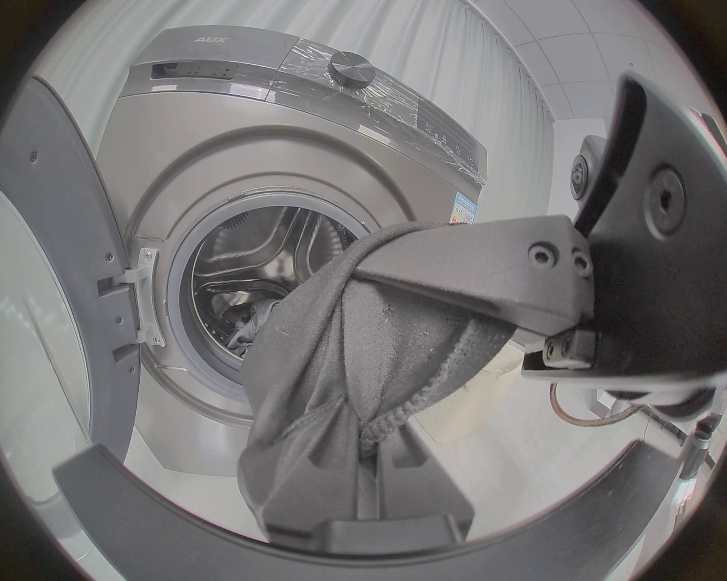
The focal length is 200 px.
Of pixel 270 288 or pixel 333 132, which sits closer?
pixel 333 132

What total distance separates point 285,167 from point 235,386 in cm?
32.0

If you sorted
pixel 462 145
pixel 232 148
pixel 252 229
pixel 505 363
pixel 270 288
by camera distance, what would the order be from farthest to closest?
pixel 505 363 → pixel 270 288 → pixel 252 229 → pixel 462 145 → pixel 232 148

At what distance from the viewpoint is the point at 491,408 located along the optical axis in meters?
0.620

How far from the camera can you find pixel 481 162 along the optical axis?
297 mm

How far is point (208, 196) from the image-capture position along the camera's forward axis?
0.173 metres

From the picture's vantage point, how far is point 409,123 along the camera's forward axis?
218 mm

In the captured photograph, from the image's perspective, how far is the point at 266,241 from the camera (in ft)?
1.505

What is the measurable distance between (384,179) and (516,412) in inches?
48.44

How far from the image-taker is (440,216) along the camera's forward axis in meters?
0.300

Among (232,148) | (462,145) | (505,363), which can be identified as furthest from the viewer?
(505,363)

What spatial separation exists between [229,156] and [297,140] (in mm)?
81

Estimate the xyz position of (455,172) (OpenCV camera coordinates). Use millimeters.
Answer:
(153, -195, 280)

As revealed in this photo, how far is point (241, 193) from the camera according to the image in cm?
18.5

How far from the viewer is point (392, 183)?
0.823ft

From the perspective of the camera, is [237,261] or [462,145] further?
[237,261]

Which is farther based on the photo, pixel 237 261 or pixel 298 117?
pixel 237 261

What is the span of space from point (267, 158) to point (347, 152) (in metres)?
0.096

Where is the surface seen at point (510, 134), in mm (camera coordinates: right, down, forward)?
(1125, -1187, 1028)

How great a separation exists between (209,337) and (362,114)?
40.8cm

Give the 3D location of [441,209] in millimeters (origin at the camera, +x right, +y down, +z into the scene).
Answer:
(128, -131, 296)

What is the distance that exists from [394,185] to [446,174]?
101 mm

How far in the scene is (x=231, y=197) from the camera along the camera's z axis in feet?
0.594
